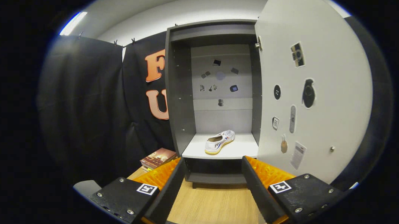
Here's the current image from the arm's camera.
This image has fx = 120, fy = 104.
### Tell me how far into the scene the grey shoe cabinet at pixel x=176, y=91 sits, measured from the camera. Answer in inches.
20.1 inches.

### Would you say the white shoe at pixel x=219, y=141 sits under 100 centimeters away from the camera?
Yes.

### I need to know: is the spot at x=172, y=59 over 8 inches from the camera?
Yes.

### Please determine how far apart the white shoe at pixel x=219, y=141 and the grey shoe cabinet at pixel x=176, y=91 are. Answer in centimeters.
30.7 centimeters.

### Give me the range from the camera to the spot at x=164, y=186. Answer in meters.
0.085 meters.

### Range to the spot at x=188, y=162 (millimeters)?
603 millimeters.

